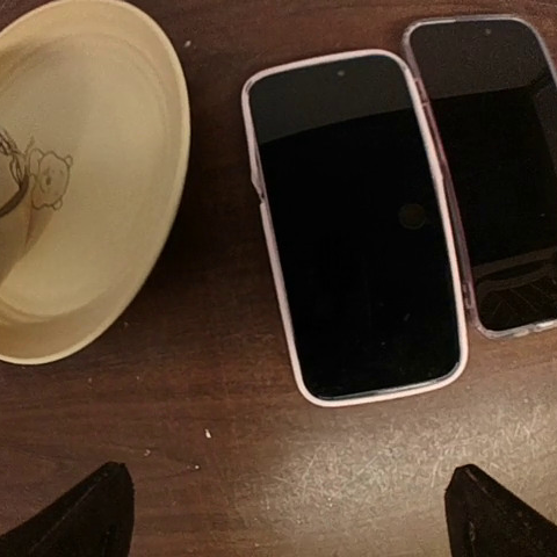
Q1. Sideways distance, fingertips to the pink case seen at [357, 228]?
A1. Estimate: 1.1in to the right.

Q2. Hey, is the beige saucer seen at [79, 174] within 3in of your fingertips right now? True or false?
A2. false

Q3. How far above or below the gripper's pointing line is the pink case in the wrist camera image?
A3. Estimate: 1.8in up.

Q4. Forward distance along the gripper's pointing direction, fingertips to the pink case?
A4. Estimated 3.5in.

